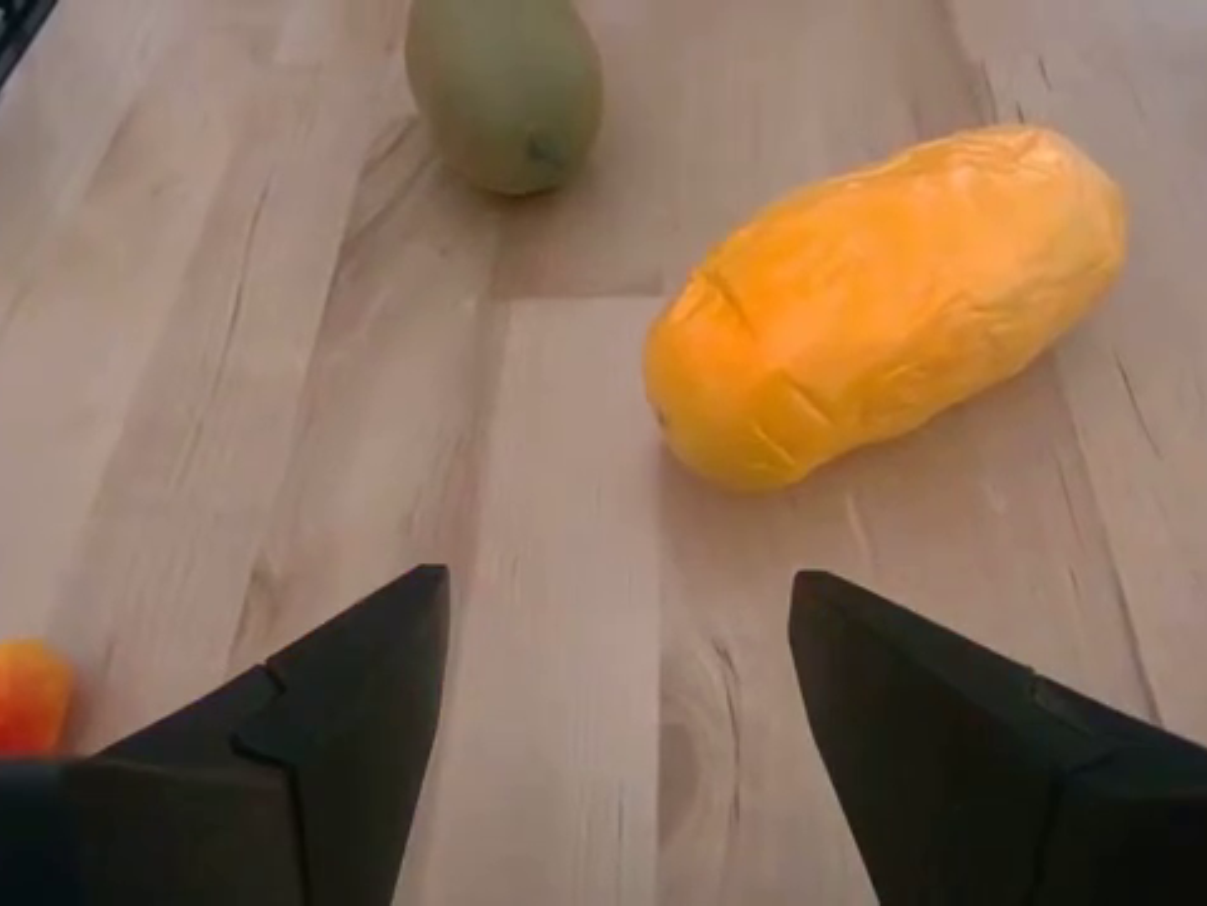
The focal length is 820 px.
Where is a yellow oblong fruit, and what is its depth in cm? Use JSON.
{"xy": [886, 300], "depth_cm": 14.6}
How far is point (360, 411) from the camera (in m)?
0.204
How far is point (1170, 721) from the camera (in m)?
0.148
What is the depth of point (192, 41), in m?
0.299
